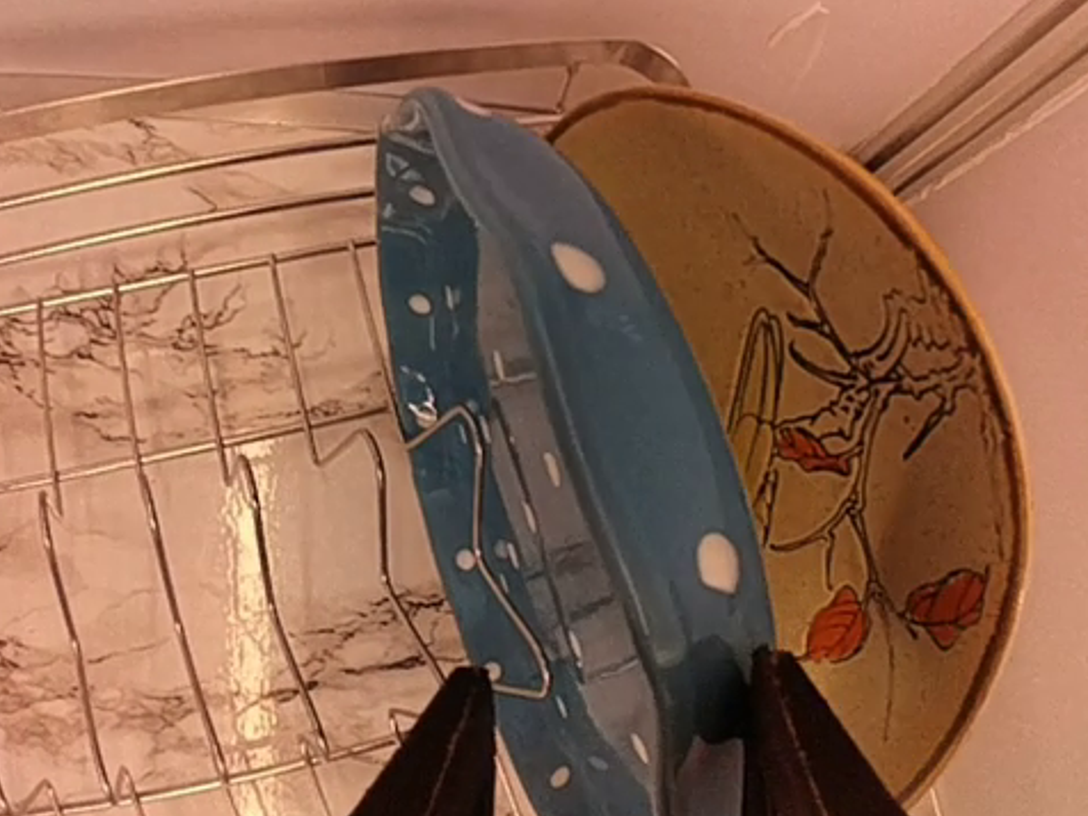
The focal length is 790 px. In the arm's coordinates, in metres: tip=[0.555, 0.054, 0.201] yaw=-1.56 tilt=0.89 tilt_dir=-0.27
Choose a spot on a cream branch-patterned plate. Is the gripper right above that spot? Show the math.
Cream branch-patterned plate: pixel (851, 424)
Going straight down, the gripper lands at: (609, 701)
Gap right in the image ≈ 0.066 m
Gap up in the image ≈ 0.049 m
Image right, in the arm's axes = (cos(yaw), sin(yaw)) = (cos(-1.56), sin(-1.56)) = (0.011, -1.000)
Image up, in the arm's axes = (-sin(yaw), cos(yaw)) = (1.000, 0.011)
Move = gap right × image right + gap up × image up = 0.066 × (0.011, -1.000) + 0.049 × (1.000, 0.011) = (0.050, -0.065) m
Target = tip + move = (0.555, 0.054) + (0.050, -0.065) = (0.605, -0.011) m
Length of the move = √(0.050² + (-0.065)²) = 0.082 m
Lined up (within 0.02 m)? 0.082 ≥ 0.02, so no
